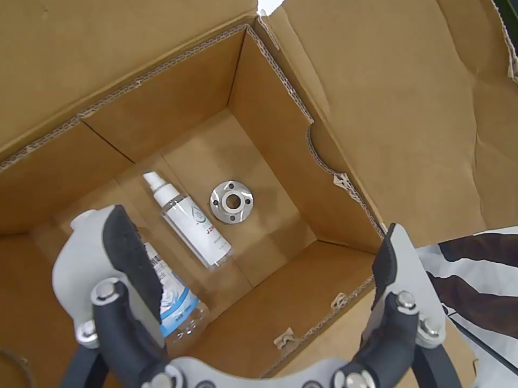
### If this photo were flipped upside down, would the spray appear below the bottle at 178,303?
Yes

### With x growing to the right, is centre_x minus the bottle at 178,303's x less than zero?
No

### Using top-left origin pixel coordinates, which of the bottle at 178,303 or the flange has the minimum vertical coordinate?
The flange

